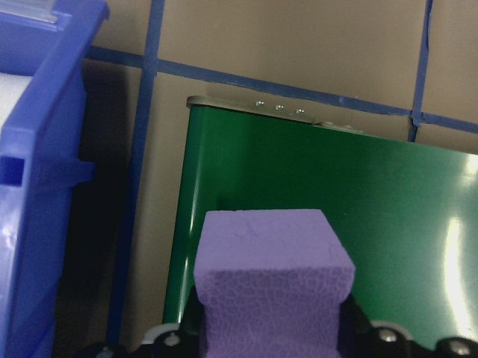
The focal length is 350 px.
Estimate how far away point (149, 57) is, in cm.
26.8
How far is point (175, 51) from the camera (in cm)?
27.2
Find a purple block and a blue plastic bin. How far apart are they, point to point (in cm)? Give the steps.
Purple block: at (274, 270), depth ≈ 13.1 cm
Blue plastic bin: at (40, 165), depth ≈ 14.2 cm
Offset across the image ≈ 10.3 cm
Depth offset = 14.2 - 13.1 = 1.1 cm
Straight-line distance = √(offset across the image² + depth offset²) = √(10.3² + 1.1²) = 10.4 cm
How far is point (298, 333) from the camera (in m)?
0.137
